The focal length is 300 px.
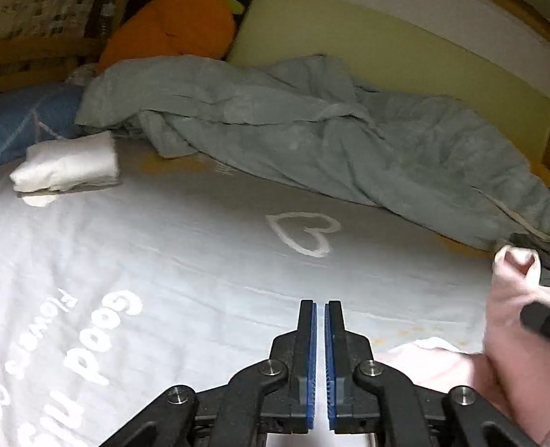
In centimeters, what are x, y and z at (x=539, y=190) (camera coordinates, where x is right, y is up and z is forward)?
(69.9, 9.9, 56.1)

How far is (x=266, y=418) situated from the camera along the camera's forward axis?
0.203 ft

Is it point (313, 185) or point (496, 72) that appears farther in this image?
point (496, 72)

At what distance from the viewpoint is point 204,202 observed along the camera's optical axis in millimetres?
439

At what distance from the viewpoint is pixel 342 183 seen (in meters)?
0.577

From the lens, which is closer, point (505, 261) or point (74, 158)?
point (505, 261)

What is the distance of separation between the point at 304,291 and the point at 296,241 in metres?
0.106

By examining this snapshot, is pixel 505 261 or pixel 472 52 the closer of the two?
pixel 505 261

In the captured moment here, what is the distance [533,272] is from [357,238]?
30.9cm

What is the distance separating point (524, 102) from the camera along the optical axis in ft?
2.856

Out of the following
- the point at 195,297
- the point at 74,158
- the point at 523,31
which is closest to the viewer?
the point at 195,297

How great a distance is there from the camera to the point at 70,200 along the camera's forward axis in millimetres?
346

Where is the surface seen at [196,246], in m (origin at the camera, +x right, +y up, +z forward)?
(-0.091, -0.026, 0.336)

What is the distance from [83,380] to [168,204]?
0.929 ft

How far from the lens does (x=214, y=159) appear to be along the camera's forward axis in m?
0.613

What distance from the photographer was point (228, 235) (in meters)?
0.377

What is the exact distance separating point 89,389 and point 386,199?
0.560 meters

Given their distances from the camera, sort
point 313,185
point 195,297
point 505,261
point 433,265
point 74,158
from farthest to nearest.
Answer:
point 313,185 → point 433,265 → point 74,158 → point 195,297 → point 505,261

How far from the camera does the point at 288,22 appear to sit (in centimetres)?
89.6

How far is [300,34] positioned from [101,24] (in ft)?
2.600

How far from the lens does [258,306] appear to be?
27.7 centimetres

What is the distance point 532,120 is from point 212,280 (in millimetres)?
1434

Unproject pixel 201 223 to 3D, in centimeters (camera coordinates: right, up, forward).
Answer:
(-9.8, 0.1, 38.6)
